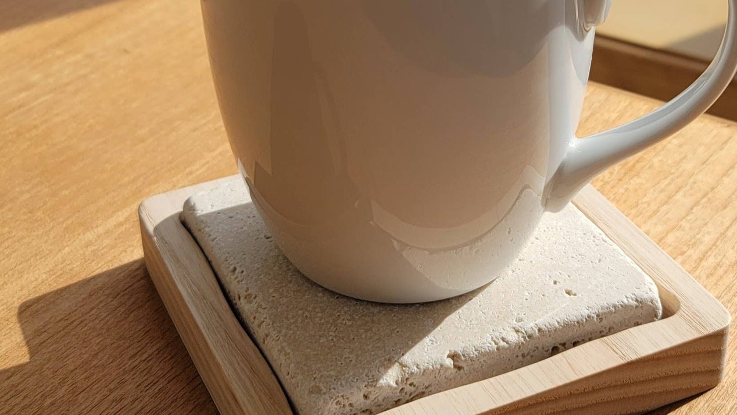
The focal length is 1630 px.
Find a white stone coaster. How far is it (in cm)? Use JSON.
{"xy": [418, 336], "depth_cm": 37.4}
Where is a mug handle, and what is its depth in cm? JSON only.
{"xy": [718, 70], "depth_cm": 36.3}
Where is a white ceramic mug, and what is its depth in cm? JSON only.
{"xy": [426, 60], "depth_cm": 34.4}
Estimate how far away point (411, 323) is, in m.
0.379
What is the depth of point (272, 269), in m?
0.397
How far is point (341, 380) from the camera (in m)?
0.362
